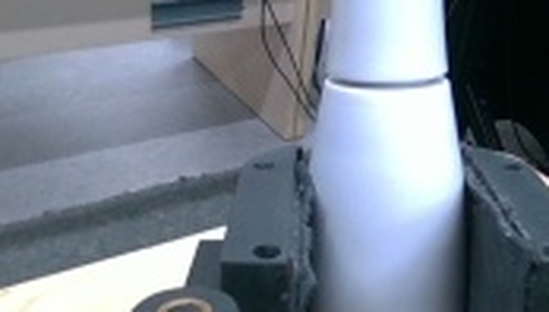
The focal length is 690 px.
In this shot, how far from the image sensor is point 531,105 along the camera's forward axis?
1.393 meters

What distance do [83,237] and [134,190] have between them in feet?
0.624

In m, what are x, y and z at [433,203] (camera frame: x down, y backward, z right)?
(0.006, -0.088, 0.021)

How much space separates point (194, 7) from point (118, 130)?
44.4 cm

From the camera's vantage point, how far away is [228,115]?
6.193 ft

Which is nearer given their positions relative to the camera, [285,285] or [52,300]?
[285,285]

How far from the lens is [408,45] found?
0.087m

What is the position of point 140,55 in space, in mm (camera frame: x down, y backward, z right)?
(-315, -2172, -416)

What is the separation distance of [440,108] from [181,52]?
2.189 m

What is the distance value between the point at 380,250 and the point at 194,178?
61.12 inches

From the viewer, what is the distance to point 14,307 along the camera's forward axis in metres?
0.406

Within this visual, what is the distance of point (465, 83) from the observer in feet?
4.721

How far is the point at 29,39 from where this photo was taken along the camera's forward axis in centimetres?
135.5

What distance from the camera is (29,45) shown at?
136.2 cm

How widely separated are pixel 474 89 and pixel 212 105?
76.5cm

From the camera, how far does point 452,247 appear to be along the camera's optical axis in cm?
9.1

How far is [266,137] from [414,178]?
5.638ft

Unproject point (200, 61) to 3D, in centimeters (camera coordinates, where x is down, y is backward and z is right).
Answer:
(-29.5, -216.4, -22.8)

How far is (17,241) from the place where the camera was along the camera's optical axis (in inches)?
54.97
